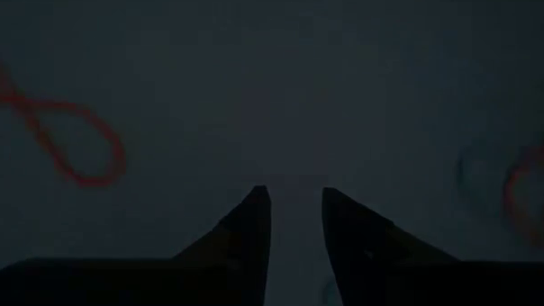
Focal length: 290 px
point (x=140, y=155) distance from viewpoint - 0.183 m
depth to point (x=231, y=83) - 0.202 m
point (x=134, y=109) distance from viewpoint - 0.186 m
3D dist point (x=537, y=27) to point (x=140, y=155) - 0.360 m
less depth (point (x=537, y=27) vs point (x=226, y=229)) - Point (x=226, y=229)
